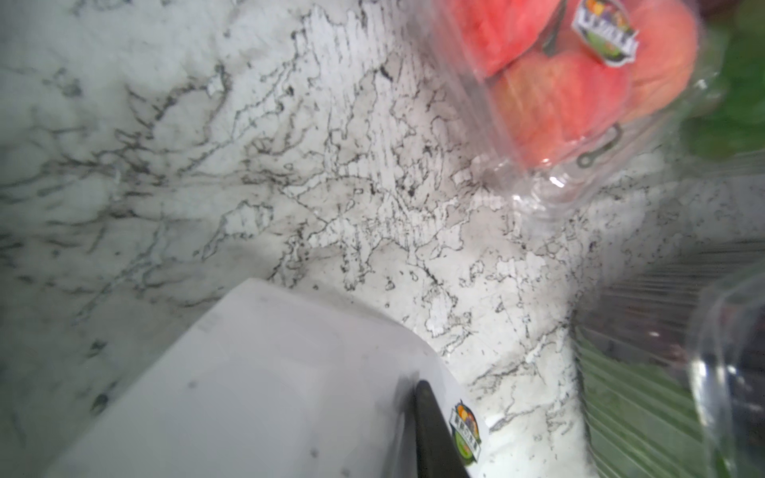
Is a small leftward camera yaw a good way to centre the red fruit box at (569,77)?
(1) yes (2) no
2
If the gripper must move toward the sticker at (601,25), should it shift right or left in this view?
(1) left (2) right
2
